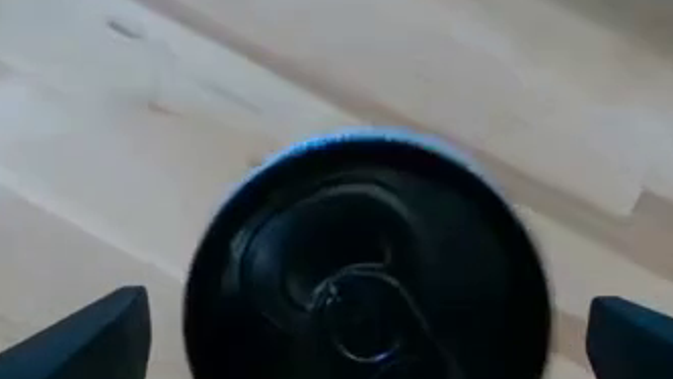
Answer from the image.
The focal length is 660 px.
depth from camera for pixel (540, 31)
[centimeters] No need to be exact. ~25 centimeters
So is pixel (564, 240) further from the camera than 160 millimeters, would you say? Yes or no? Yes
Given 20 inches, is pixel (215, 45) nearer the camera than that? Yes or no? Yes
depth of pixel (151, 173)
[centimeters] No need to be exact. ~26 centimeters
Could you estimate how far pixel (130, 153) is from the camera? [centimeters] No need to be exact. ~25 centimeters
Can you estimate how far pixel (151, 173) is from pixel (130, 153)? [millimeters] ~11 millimeters
